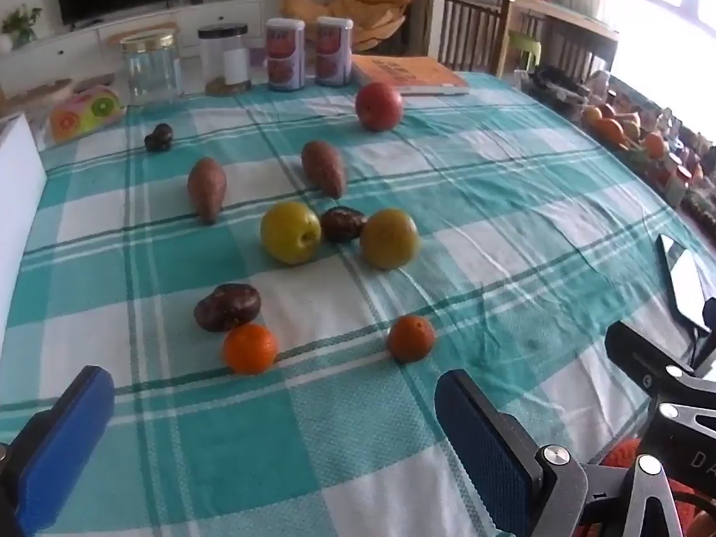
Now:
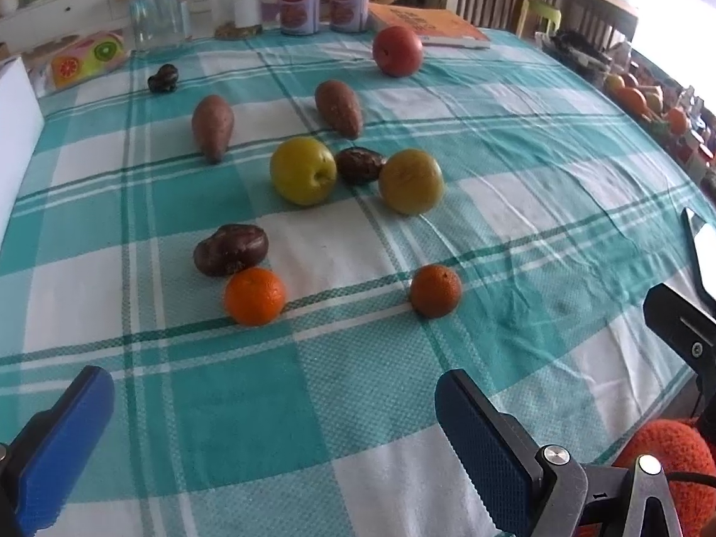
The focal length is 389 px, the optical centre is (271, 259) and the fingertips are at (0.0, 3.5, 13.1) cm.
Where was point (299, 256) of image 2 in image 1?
[289, 312]
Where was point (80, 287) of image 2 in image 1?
[90, 339]
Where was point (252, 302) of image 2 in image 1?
[248, 354]
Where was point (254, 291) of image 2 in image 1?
[249, 344]
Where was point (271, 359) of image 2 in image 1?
[266, 403]
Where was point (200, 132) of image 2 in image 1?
[196, 194]
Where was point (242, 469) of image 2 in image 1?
[243, 499]
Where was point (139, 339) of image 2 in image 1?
[147, 387]
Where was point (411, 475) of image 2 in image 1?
[393, 500]
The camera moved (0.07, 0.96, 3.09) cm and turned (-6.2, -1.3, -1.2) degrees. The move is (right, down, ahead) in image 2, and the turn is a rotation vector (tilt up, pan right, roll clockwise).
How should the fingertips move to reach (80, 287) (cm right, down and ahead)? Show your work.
In image 1: (90, 339)
Lens distortion: large, but it has little effect on this depth
Corrected for the turn = (90, 339) rotated by (6.2, 1.3, 1.2) degrees = (102, 292)
Parallax in x = 102 − 80 = 22 px
Pixels from centre = 102 − 271 = -169 px
Depth = (focal length × move right − pixels from centre × move ahead) / parallax = (389 × 0.07 − (-169) × 3.09) / 22 = (27.23 − (-522.21)) / 22 = 549.44 / 22 = 25.0 cm
Right of the camera ≈ -13.5 cm
Down from the camera ≈ 2.0 cm
From the fingertips = (right, down, depth) − fingertips = (-13.5, 2.0, 25.0) − (0.0, 3.5, 13.1) = (-13.5, -1.5, 11.9) cm
Between the fingers? no
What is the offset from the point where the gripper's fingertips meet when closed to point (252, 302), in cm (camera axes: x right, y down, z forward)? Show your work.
In image 1: (248, 354)
Lens distortion: small
Corrected for the turn = (248, 354) rotated by (6.2, 1.3, 1.2) degrees = (256, 310)
Parallax in y = 310 − 302 = 8 px, too small to triangulate
Estimated depth ≈ 21.4 cm
Right of the camera = (x − centre x) × depth / focal length = (252 − 271) × 21.4 / 389 = -1.0 cm
Down from the camera = (y − centre y) × depth / focal length = (302 − 259) × 21.4 / 389 = 2.4 cm
From the fingertips = (right, down, depth) − fingertips = (-1.0, 2.4, 21.4) − (0.0, 3.5, 13.1) = (-1.0, -1.1, 8.3) cm
Between the fingers? no
